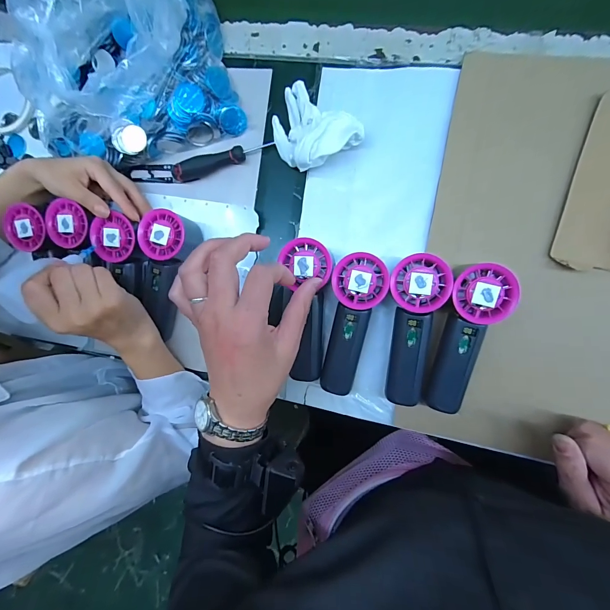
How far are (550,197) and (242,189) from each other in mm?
339

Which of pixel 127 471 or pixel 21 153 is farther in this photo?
pixel 21 153

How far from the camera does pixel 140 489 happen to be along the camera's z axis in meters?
0.328

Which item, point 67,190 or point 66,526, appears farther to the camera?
point 67,190

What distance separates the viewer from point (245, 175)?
39.2 cm

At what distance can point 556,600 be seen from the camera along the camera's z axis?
0.173m

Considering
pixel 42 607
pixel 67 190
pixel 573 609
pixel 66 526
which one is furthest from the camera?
pixel 42 607

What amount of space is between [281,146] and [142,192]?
188 mm

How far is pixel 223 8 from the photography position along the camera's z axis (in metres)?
0.387

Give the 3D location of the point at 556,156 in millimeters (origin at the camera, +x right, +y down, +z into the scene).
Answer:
(260, -153, 328)

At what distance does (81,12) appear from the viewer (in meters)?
0.366

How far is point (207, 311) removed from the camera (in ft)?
0.823

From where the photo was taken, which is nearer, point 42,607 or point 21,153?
point 21,153

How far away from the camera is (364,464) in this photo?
45.4cm

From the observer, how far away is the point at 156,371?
377mm

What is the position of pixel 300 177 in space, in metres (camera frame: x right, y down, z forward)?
(-0.006, -0.152, 0.380)

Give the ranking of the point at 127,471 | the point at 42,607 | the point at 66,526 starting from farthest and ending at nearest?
1. the point at 42,607
2. the point at 127,471
3. the point at 66,526

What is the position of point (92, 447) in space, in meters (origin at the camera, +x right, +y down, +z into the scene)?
(-0.203, 0.136, 0.305)

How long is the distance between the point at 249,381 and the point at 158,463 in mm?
185

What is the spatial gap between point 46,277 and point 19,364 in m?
0.158

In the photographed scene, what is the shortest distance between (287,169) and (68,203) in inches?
10.28

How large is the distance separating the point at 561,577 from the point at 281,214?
379 mm

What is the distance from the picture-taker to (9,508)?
236mm
